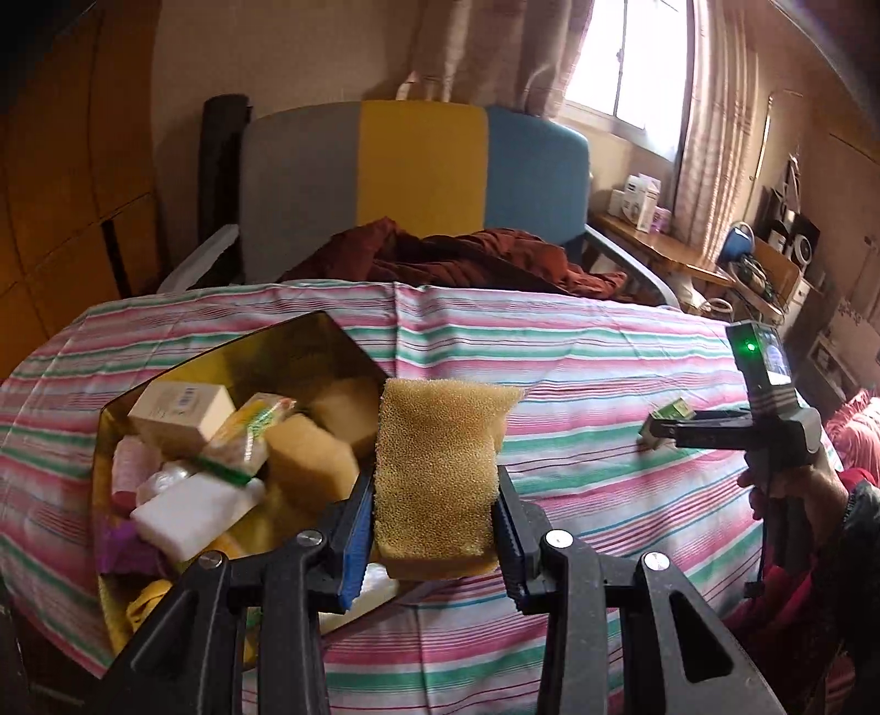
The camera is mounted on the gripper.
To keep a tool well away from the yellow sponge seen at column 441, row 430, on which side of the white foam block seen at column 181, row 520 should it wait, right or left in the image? left
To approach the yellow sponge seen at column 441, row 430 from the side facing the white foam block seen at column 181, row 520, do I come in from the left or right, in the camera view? left
